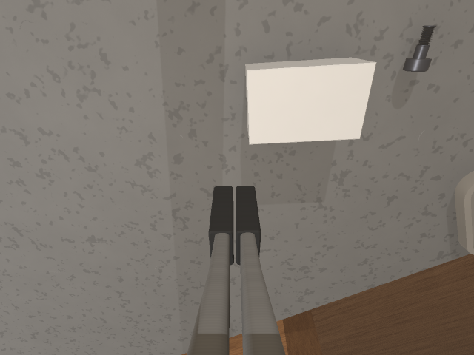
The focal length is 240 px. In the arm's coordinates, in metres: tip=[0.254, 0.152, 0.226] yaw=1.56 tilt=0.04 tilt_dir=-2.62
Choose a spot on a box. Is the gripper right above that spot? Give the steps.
Box: pixel (307, 99)
Where the gripper would land: (236, 107)
Error right in the picture: about 0.057 m
Error up in the picture: about 0.018 m
Picture right, in the arm's axes = (cos(yaw), sin(yaw)) = (cos(1.56), sin(1.56)) = (0.011, 1.000)
Picture up, in the arm's axes = (-sin(yaw), cos(yaw)) = (-1.000, 0.011)
Move = error right * picture right + error up * picture up = 0.057 * (0.011, 1.000) + 0.018 * (-1.000, 0.011) = (-0.017, 0.057) m
New position = tip + move = (0.254, 0.152) + (-0.017, 0.057) = (0.237, 0.209) m
Length of the move = sqrt((-0.017)^2 + 0.057^2) = 0.059 m
Lined up (within 0.02 m)? 0.059 >= 0.02, so no
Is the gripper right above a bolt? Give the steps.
Bolt: pixel (421, 52)
Where the gripper would land: (236, 107)
Error right in the picture: about 0.156 m
Error up in the picture: about 0.049 m
Picture right, in the arm's axes = (cos(yaw), sin(yaw)) = (cos(1.56), sin(1.56)) = (0.011, 1.000)
Picture up, in the arm's axes = (-sin(yaw), cos(yaw)) = (-1.000, 0.011)
Move = error right * picture right + error up * picture up = 0.156 * (0.011, 1.000) + 0.049 * (-1.000, 0.011) = (-0.047, 0.157) m
New position = tip + move = (0.254, 0.152) + (-0.047, 0.157) = (0.207, 0.309) m
Length of the move = sqrt((-0.047)^2 + 0.157^2) = 0.164 m
Lined up (within 0.02 m)? 0.164 >= 0.02, so no
